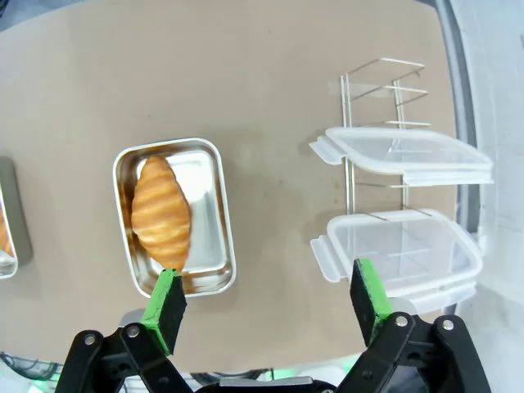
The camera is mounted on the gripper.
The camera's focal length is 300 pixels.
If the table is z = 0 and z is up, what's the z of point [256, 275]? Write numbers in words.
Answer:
Zero millimetres
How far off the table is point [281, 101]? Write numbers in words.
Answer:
Zero millimetres
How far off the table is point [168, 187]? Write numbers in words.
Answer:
Thirty-four millimetres
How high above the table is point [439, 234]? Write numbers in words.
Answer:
Seventy-five millimetres
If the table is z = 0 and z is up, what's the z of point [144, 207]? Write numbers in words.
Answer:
Forty-nine millimetres
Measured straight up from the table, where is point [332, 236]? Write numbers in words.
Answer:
Sixty-nine millimetres
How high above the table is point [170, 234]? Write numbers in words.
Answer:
Forty-five millimetres
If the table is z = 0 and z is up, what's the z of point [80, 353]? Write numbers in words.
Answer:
Three hundred eleven millimetres
